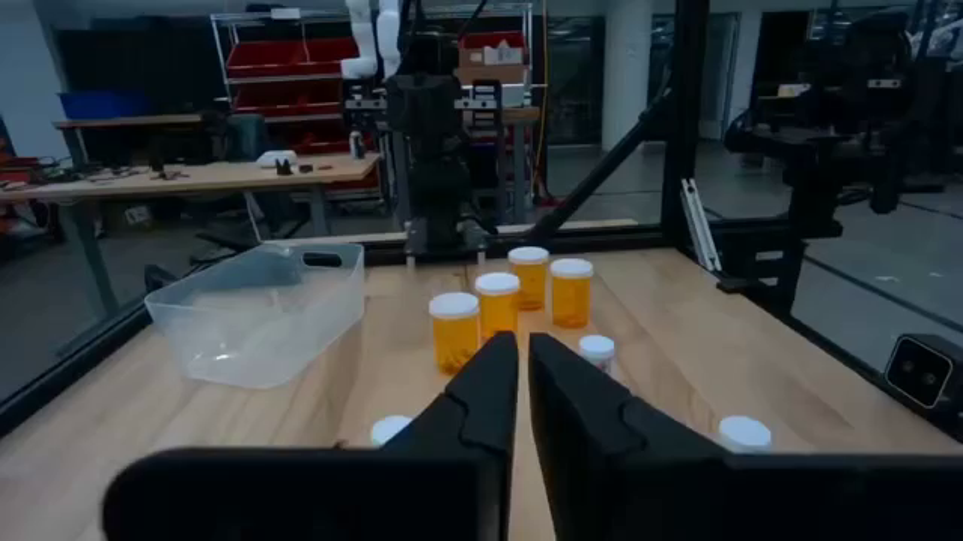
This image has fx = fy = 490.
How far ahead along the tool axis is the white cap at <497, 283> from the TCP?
36.0cm.
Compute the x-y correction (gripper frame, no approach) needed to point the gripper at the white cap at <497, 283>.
Right by 0.1cm, down by 11.9cm.
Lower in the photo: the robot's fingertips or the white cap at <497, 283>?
The robot's fingertips.
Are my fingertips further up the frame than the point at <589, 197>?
No.
